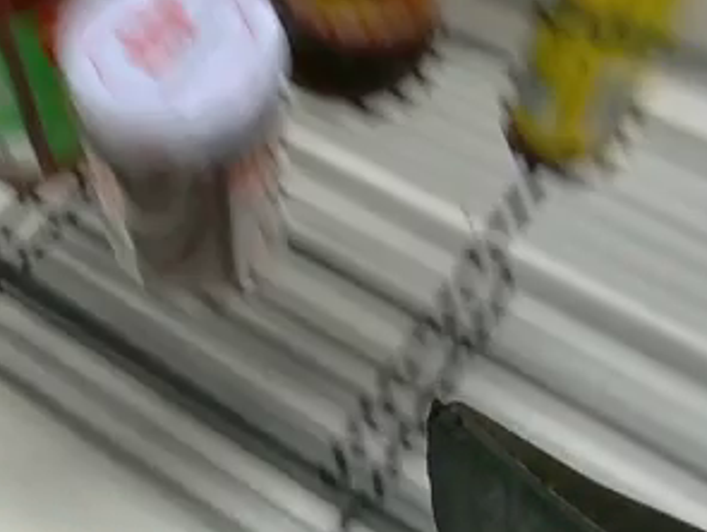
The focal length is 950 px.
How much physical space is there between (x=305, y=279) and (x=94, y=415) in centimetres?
12.9

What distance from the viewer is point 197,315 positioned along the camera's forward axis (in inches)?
18.80

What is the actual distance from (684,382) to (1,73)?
1.144ft

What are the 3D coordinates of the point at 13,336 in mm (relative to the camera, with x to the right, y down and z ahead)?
(-173, 36, 462)

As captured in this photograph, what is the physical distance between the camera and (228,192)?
0.903 feet

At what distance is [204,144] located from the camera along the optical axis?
0.252m

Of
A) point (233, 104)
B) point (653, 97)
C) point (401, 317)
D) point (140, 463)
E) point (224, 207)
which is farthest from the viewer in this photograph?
point (653, 97)

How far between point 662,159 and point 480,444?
460 mm

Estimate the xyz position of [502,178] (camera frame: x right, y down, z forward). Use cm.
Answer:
(7.9, -4.7, 53.6)

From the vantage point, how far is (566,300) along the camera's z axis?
49.7 centimetres

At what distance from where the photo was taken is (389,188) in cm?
52.7

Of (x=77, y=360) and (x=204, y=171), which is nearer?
(x=204, y=171)

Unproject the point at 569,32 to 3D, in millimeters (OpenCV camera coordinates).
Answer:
(65, -71, 306)

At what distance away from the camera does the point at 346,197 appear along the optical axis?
1.714 ft

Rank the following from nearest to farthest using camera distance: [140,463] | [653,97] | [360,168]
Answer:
[140,463] < [360,168] < [653,97]

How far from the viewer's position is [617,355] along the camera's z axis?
19.04 inches

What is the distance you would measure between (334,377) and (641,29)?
0.742 feet

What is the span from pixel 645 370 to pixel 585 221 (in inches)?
3.42

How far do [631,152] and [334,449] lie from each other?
9.58 inches

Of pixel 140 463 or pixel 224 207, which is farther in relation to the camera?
pixel 140 463

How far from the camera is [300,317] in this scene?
1.580 ft

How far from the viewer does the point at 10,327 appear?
464 mm

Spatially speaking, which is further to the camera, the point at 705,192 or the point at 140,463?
the point at 705,192
